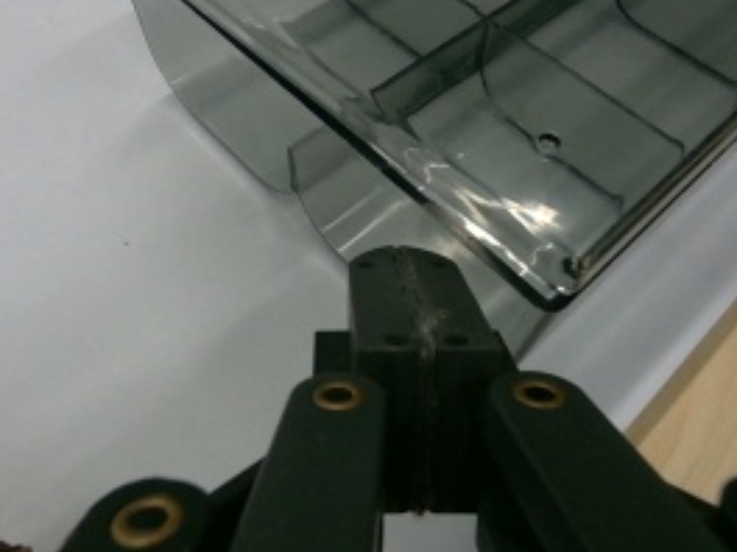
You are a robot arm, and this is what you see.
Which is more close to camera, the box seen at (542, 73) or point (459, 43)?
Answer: Point (459, 43)
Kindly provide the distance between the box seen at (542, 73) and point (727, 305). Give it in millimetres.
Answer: Approximately 78 mm
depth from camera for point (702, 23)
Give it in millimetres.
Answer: Approximately 183 mm
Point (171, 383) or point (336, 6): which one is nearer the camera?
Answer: Point (171, 383)
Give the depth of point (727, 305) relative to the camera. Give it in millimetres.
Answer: Approximately 139 mm
